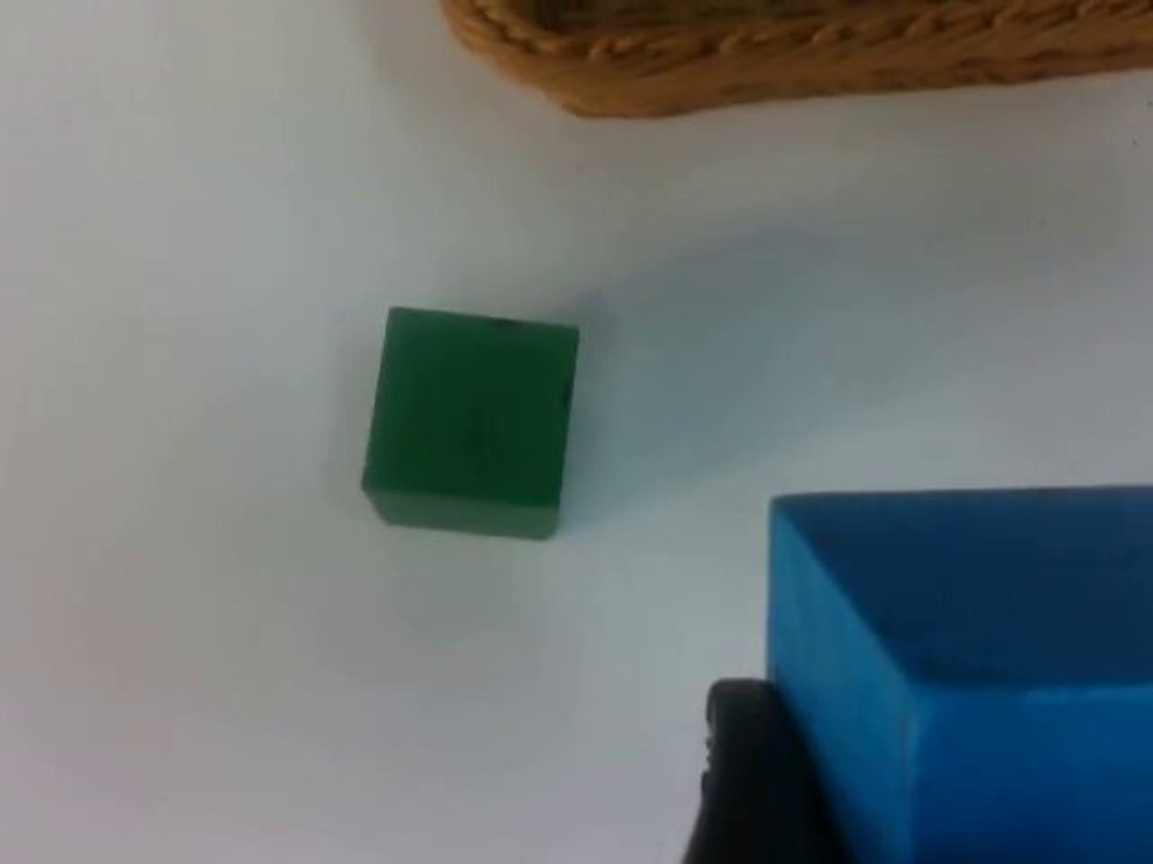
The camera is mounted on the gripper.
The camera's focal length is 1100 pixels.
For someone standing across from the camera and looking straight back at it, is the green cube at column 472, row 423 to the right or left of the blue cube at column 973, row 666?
Right
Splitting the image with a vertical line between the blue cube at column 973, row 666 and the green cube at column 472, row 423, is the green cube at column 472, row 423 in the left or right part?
Left
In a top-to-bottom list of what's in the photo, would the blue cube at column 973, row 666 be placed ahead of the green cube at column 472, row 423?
No
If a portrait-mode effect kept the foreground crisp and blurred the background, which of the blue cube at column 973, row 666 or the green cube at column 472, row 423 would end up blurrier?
The green cube
